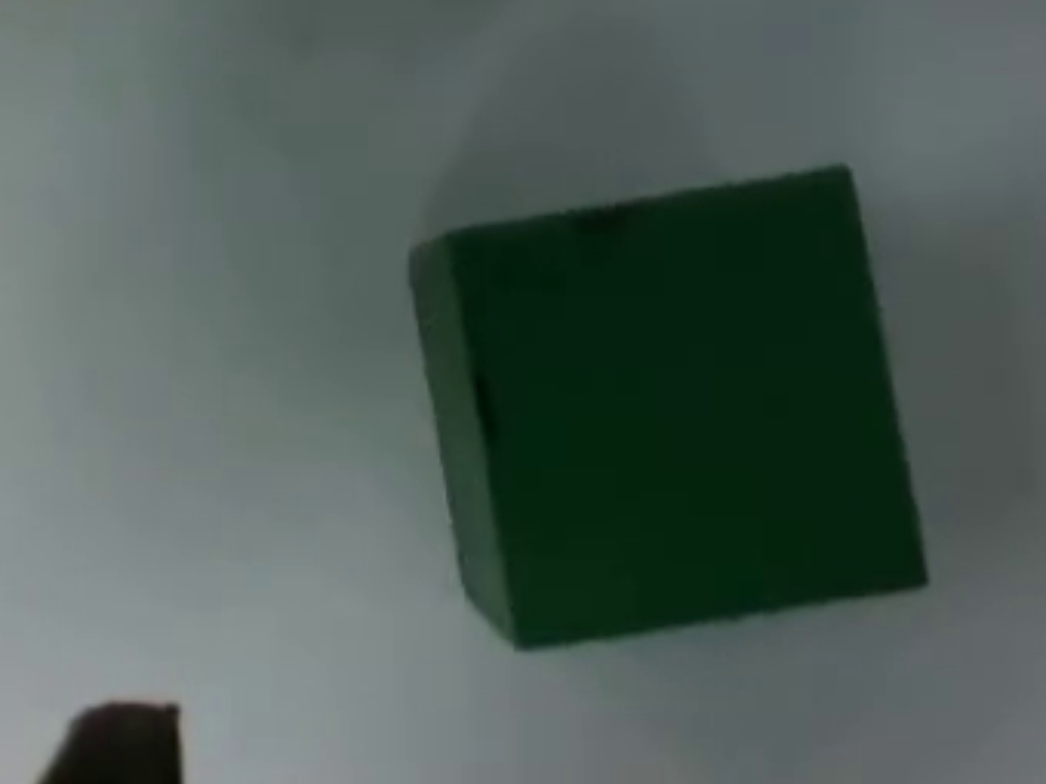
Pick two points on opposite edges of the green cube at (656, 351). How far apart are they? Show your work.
Real span ≈ 5.0 cm
Opposite edges: (631, 202), (702, 623)
Span in pixels = √((702 - 631)² + (623 - 202)²) = 427 px
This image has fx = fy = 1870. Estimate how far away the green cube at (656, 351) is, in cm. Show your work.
Distance from the camera = focal length · real span / span in pixels = 1870 · 5.0 / 427 = 21.9 cm
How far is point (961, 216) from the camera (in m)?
0.269
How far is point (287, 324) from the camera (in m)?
0.265
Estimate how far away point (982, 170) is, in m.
0.270
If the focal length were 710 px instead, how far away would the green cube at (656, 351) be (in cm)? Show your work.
Distance from the camera = focal length · real span / span in pixels = 710 · 5.0 / 427 = 8.3 cm
